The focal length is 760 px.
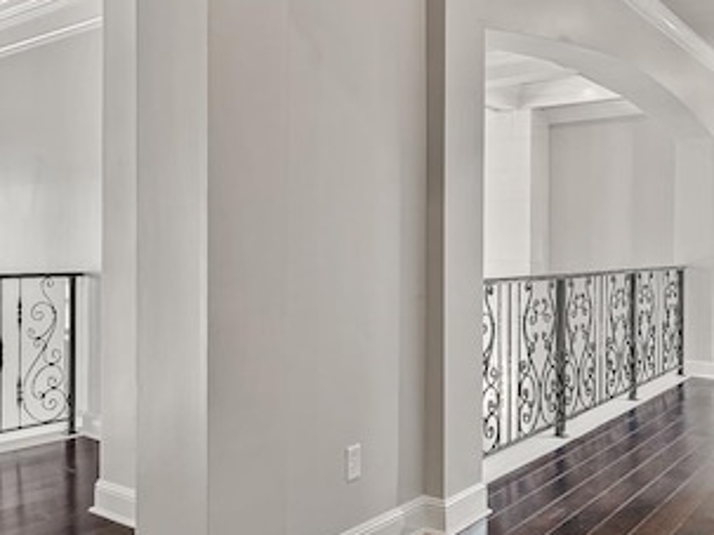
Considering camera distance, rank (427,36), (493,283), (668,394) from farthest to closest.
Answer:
(668,394), (493,283), (427,36)

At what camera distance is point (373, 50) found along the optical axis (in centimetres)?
281

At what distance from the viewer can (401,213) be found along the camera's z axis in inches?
117

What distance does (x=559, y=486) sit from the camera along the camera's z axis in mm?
3758

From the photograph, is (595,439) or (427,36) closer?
(427,36)

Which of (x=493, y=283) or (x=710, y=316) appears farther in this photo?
(x=710, y=316)

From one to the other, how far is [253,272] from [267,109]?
481 millimetres

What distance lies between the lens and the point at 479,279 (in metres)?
3.30

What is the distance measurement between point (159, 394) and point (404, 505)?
1253 millimetres

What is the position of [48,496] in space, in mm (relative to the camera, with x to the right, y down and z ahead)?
(-1463, 1077, 3536)

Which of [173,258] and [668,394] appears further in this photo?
[668,394]

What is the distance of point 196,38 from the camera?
6.74ft

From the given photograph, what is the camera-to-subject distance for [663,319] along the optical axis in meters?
6.95

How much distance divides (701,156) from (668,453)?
3.50 meters

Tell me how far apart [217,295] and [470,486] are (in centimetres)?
167

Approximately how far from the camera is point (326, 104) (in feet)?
8.55

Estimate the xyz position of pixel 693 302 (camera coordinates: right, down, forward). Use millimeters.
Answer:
(3013, 312, 7017)

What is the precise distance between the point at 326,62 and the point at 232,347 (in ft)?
3.52

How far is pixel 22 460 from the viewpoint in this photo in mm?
4104

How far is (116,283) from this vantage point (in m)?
3.33

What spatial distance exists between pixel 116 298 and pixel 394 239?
1.30 metres

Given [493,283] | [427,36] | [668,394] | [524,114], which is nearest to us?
[427,36]

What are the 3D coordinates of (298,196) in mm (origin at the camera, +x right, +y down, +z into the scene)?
(-199, -234, 2493)
